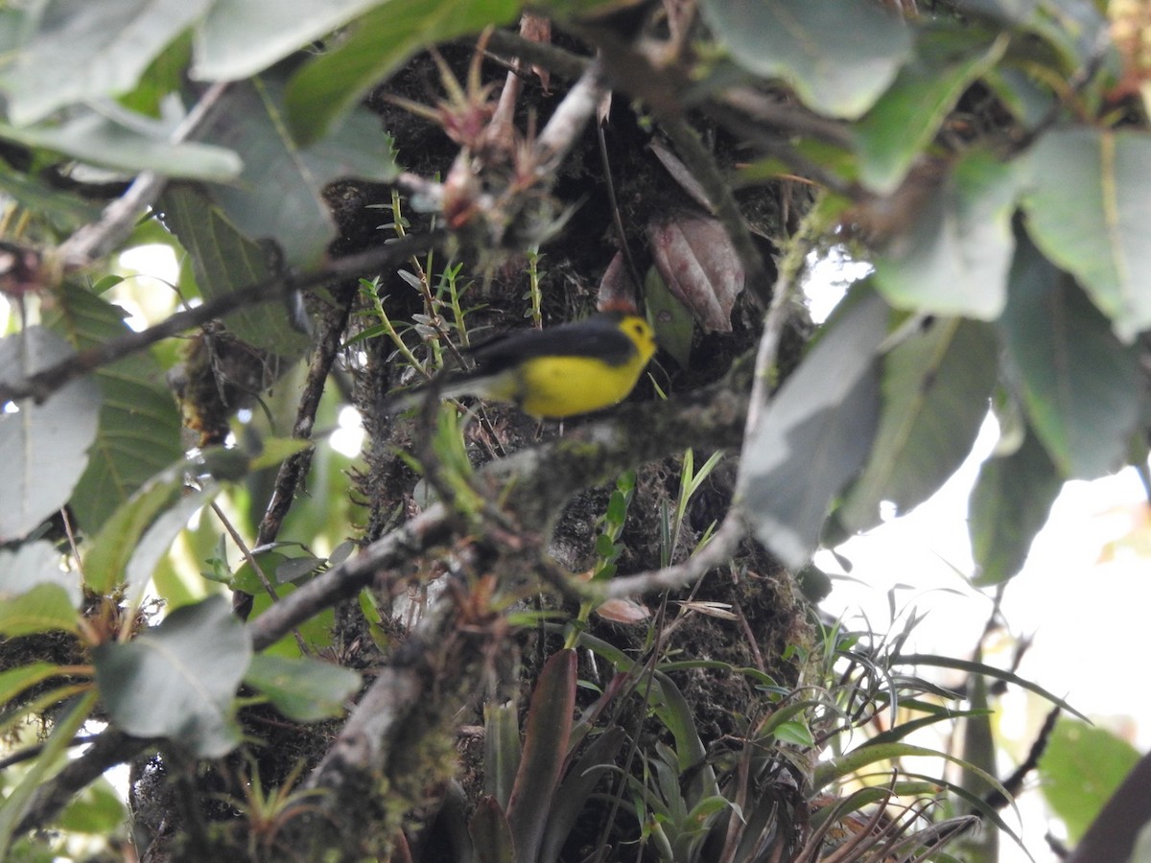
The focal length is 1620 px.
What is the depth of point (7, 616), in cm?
58.9
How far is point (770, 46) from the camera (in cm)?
52.2
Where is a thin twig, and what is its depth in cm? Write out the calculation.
Pixel: (300, 431)
Opposite edges: (242, 618), (352, 293)
Size in the image = sqrt((352 - 242)**2 + (618 - 293)**2) = 343 px
Actual size ~ 18.5 cm
Depth = focal length * actual size / size in the image = 1620 * 18.5 / 343 = 87.4 cm
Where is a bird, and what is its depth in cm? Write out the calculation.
Pixel: (552, 367)
Opposite edges: (389, 399), (656, 346)
Size in the image = sqrt((656 - 389)**2 + (399 - 346)**2) = 272 px
Actual size ~ 12.9 cm
Depth = focal length * actual size / size in the image = 1620 * 12.9 / 272 = 76.8 cm
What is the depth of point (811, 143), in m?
0.552
